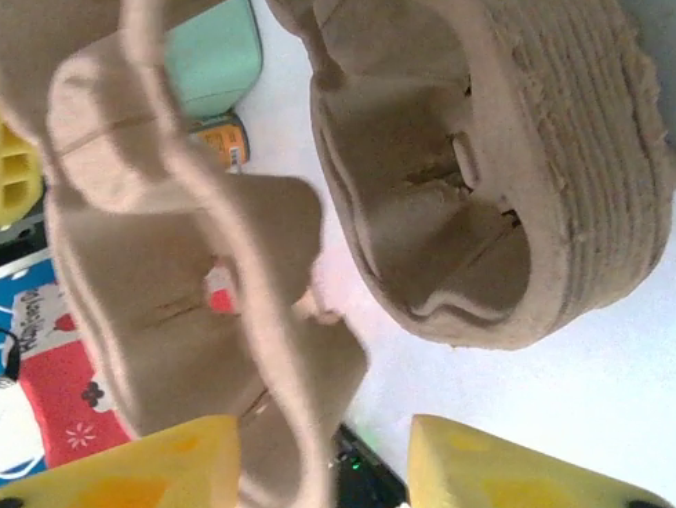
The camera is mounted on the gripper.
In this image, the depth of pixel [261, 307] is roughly 11 cm.
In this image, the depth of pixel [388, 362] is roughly 41 cm.
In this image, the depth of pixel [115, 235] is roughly 17 cm.
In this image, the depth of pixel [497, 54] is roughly 11 cm.
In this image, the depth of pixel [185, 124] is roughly 11 cm.
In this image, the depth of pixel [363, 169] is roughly 20 cm.
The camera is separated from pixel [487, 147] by 12 cm.
